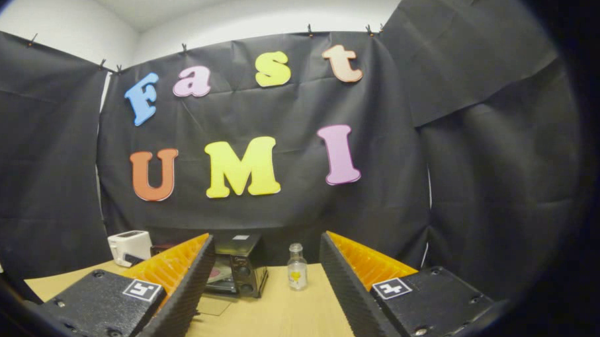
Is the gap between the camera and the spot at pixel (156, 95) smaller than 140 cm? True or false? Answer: true
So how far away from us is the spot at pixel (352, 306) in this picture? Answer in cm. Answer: around 9 cm
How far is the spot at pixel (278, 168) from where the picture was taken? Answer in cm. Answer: around 95 cm
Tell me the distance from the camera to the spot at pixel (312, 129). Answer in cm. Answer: around 97 cm
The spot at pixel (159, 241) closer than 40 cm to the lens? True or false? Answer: false
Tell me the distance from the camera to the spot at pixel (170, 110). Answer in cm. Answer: around 93 cm
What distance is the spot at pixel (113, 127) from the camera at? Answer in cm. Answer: around 87 cm
